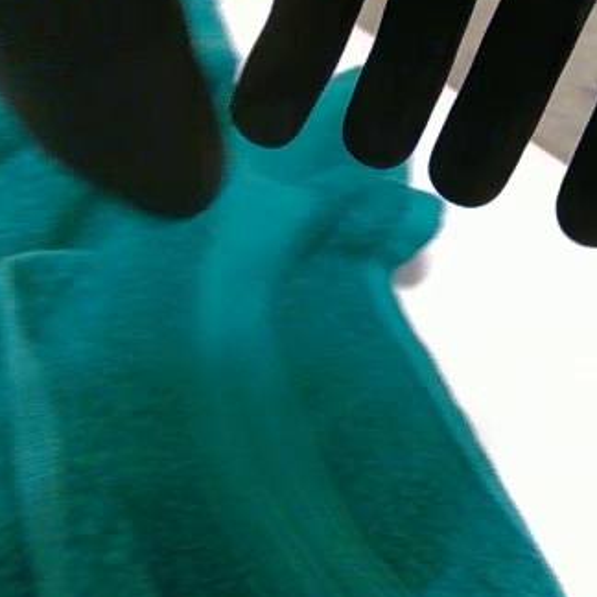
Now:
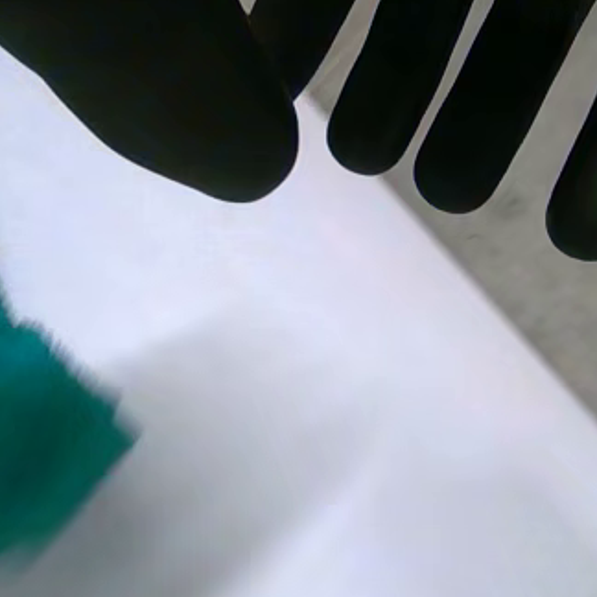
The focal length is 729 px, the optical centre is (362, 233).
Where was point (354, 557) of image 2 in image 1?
[564, 409]
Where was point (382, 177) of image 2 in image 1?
hidden
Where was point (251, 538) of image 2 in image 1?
[458, 399]
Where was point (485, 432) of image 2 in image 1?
out of view
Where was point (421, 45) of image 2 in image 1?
moved
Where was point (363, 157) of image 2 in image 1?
moved
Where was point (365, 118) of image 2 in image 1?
moved
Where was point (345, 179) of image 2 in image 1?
hidden
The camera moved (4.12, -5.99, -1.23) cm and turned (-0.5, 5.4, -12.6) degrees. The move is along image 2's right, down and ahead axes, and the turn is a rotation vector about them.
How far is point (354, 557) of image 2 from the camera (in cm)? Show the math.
In image 1: (564, 409)
Lens distortion: small
With the camera's turn undone = (564, 409) rotated by (0.5, -5.4, 12.6) degrees = (451, 431)
Parallax in y = 431 − 557 = -126 px
Pixels from centre = 431 − 233 = 198 px
Depth = (focal length × move down − pixels from centre × move ahead) / parallax = (729 × (-5.99) − 198 × (-1.23)) / (-126) = (-4366.71 − (-243.54)) / (-126) = -4123.17 / (-126) = 32.7 cm
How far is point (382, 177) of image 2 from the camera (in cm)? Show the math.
In image 1: hidden, so can't triangulate
Depth by eye ≈ 67.7 cm
